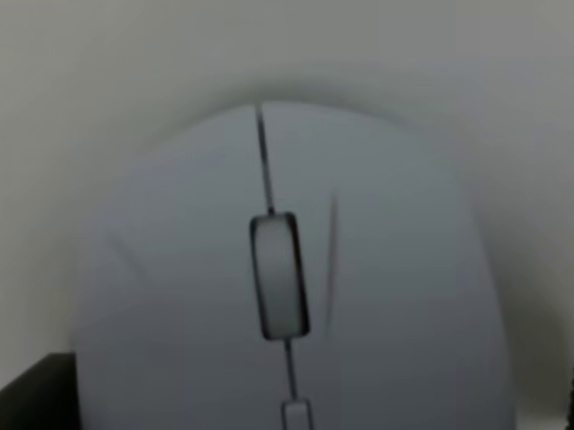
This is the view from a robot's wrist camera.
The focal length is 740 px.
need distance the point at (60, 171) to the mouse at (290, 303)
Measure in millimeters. Approximately 41 millimeters.
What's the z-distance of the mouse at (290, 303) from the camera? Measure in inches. The camera is 3.9 inches from the mouse at (290, 303).
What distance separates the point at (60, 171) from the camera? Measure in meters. Approximately 0.112 meters.
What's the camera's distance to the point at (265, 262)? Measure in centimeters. About 9.9 centimeters from the camera.
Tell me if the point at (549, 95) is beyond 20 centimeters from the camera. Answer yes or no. no
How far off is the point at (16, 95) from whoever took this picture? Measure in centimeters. Looks like 10.8 centimeters.
